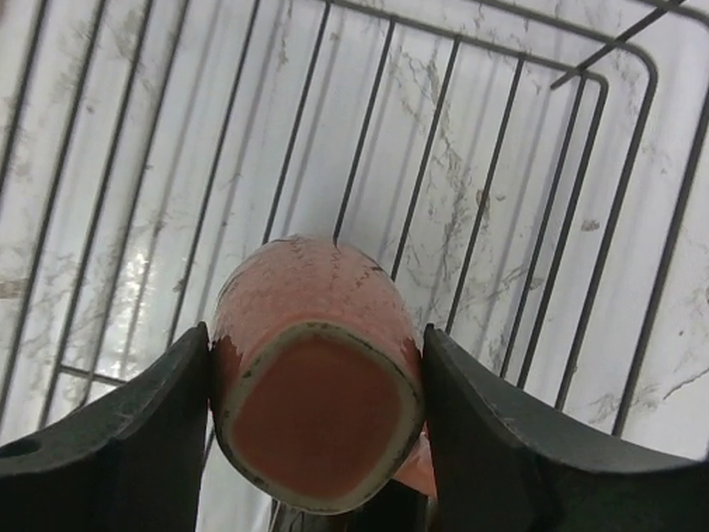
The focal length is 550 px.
Of the pair the spot at (487, 48) and the spot at (313, 315), the one farther out is the spot at (487, 48).
The estimated distance from the spot at (45, 298) to the spot at (471, 503) is 23.6 cm.
From where the picture was taken, the spot at (471, 503) is about 9.7 cm away.
The range from the camera to the spot at (535, 472) is 6.7 cm.
From the viewpoint of this photo, the spot at (661, 264) is 28.5 cm away.
Between the spot at (45, 298) and the spot at (444, 444), the one that lies farther from the camera is the spot at (45, 298).
